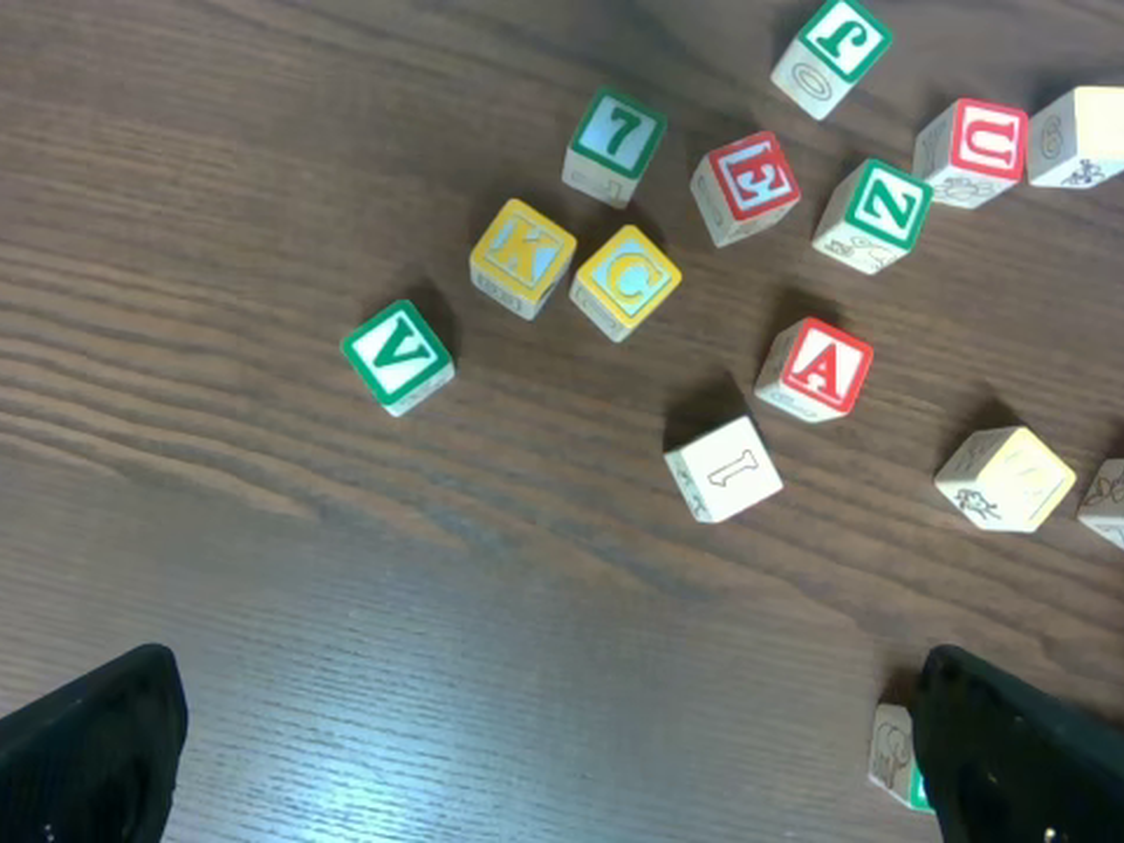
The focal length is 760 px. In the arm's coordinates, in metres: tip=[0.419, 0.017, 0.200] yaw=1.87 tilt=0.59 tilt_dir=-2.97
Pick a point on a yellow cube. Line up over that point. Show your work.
Yellow cube: at (626, 279)
Spot straight below the gripper: (494, 578)
Offset right in the image ≈ 0.047 m
Offset up in the image ≈ 0.111 m
Image right, in the arm's axes = (cos(yaw), sin(yaw)) = (cos(1.87), sin(1.87)) = (-0.295, 0.956)
Image up, in the arm's axes = (-sin(yaw), cos(yaw)) = (-0.956, -0.295)
Move = offset right × image right + offset up × image up = 0.047 × (-0.295, 0.956) + 0.111 × (-0.956, -0.295) = (-0.120, 0.012) m
Goal = tip + move = (0.419, 0.017) + (-0.120, 0.012) = (0.299, 0.029) m
Distance to move = √((-0.120)² + 0.012²) = 0.121 m
Lined up before the move (within 0.02 m)? 0.121 ≥ 0.02, so no
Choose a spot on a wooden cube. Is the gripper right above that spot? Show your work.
Wooden cube: at (1008, 481)
Spot straight below the gripper: (494, 578)
Offset right in the image ≈ 0.192 m
Offset up in the image ≈ 0.037 m
Image right, in the arm's axes = (cos(yaw), sin(yaw)) = (cos(1.87), sin(1.87)) = (-0.295, 0.956)
Image up, in the arm's axes = (-sin(yaw), cos(yaw)) = (-0.956, -0.295)
Move = offset right × image right + offset up × image up = 0.192 × (-0.295, 0.956) + 0.037 × (-0.956, -0.295) = (-0.092, 0.173) m
Goal = tip + move = (0.419, 0.017) + (-0.092, 0.173) = (0.327, 0.190) m
Distance to move = √((-0.092)² + 0.173²) = 0.196 m
Lined up (within 0.02 m)? 0.196 ≥ 0.02, so no
